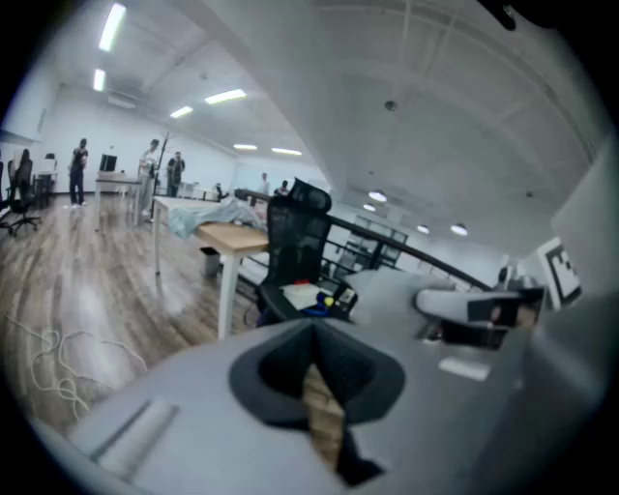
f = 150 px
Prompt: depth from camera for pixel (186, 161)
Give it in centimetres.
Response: 337.0 cm.

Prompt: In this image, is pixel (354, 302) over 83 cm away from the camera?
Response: Yes.

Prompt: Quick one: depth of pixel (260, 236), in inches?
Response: 32.8 in.

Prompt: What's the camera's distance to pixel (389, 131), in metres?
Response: 2.352 m.

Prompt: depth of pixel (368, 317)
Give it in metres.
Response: 0.153 m.

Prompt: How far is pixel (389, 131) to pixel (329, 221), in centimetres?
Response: 300.6 cm.

